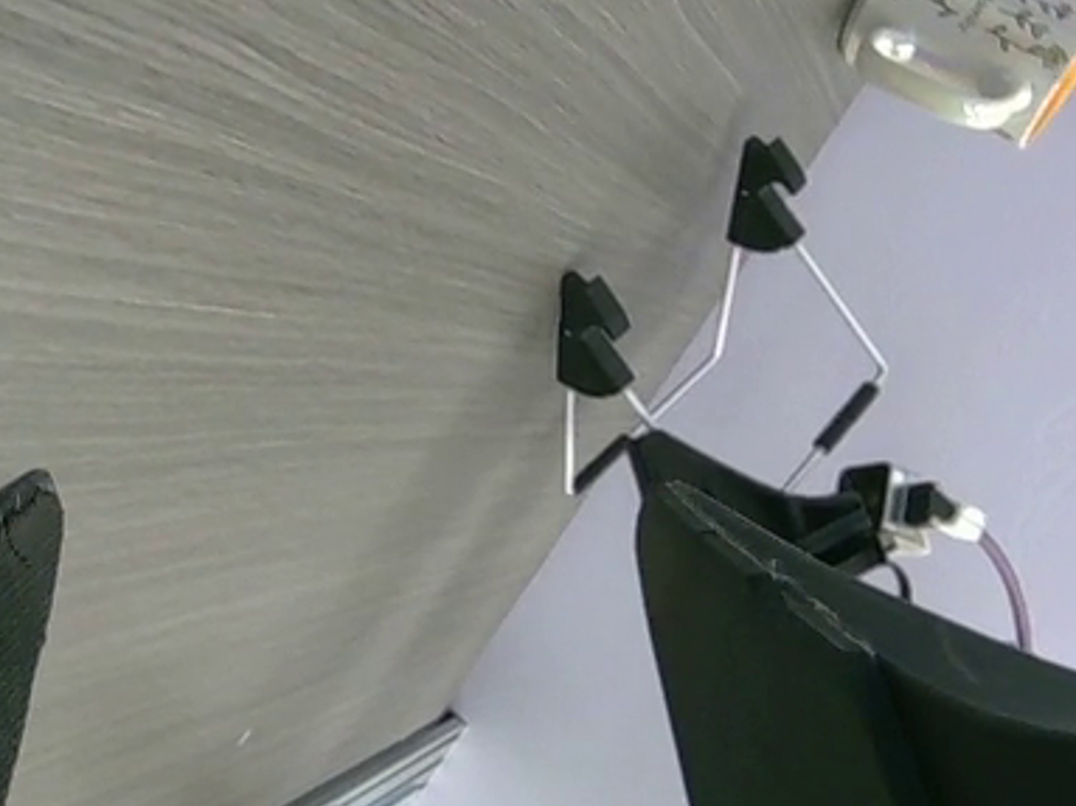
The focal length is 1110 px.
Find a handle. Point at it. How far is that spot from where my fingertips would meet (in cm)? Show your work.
Where the fingertips would meet: at (357, 478), depth ≈ 14.9 cm
Handle: at (931, 82), depth ≈ 61.0 cm
Forward = object depth - fingertip depth = 61.0 - 14.9 = 46.1 cm
Right of the fingertips ≈ 30.9 cm
Down from the fingertips ≈ -16.4 cm
Distance = √(forward² + right² + down²) = √(46.1² + 30.9² + (-16.4)²) = 57.9 cm
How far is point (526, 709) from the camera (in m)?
0.971
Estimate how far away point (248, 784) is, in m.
0.613
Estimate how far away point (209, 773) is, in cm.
55.2
